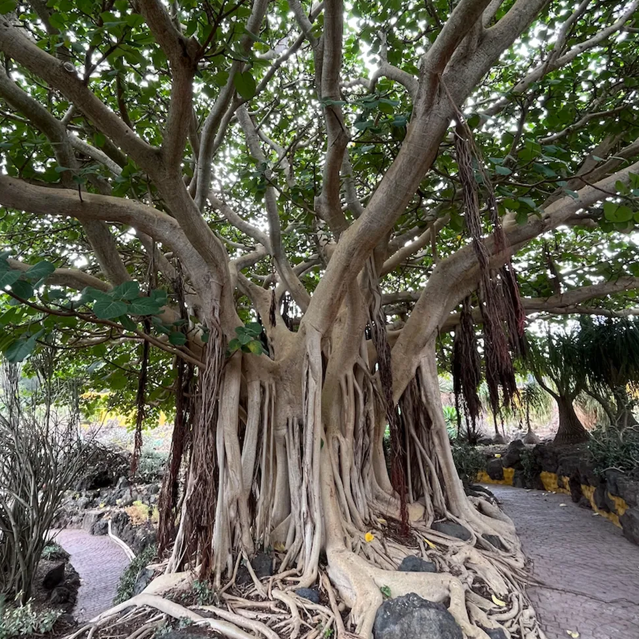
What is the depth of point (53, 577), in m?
3.568
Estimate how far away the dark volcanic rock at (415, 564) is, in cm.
248.2
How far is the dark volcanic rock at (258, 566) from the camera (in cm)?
249.9
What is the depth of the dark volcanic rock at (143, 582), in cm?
278.1
